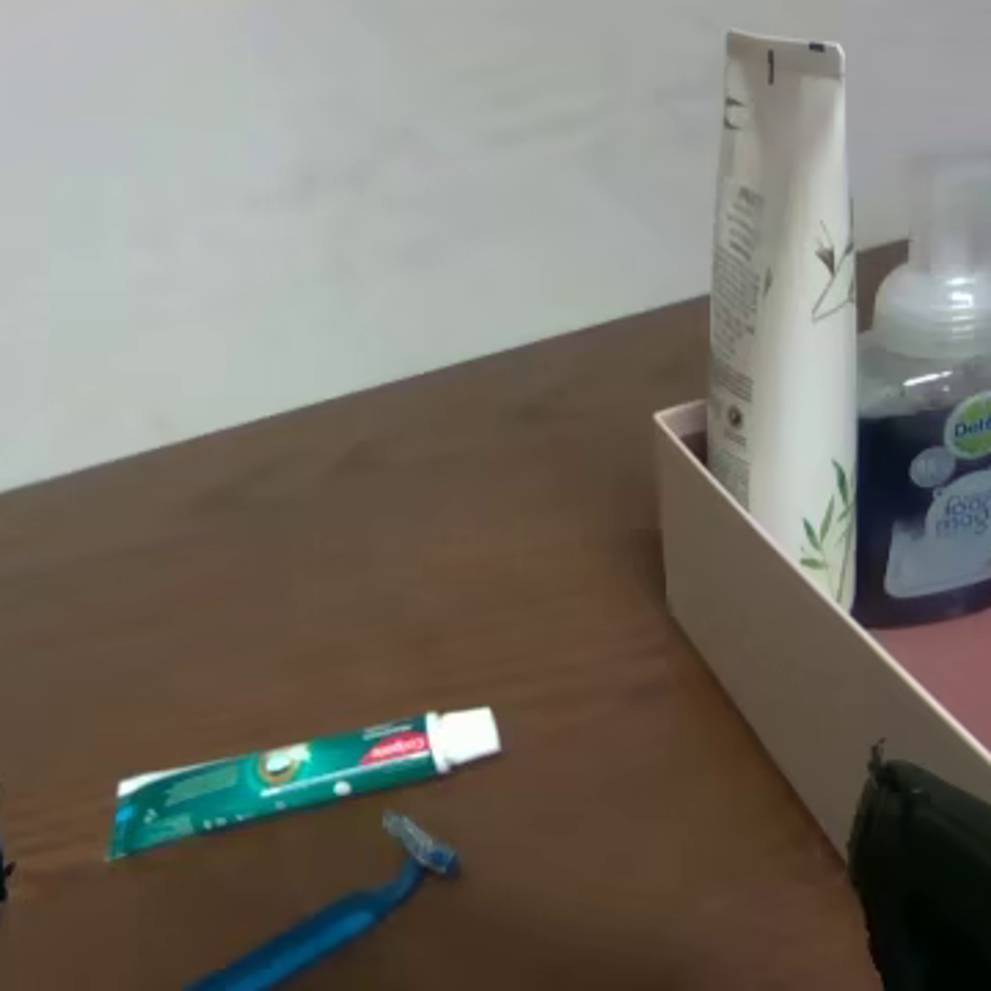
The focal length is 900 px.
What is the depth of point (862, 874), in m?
0.09
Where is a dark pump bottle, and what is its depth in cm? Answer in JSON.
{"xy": [967, 367], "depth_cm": 28.2}
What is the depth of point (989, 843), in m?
0.08
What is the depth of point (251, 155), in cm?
53.5
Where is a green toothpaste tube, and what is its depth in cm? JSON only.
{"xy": [196, 799], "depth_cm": 32.0}
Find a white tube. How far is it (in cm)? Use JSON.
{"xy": [783, 224], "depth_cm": 23.4}
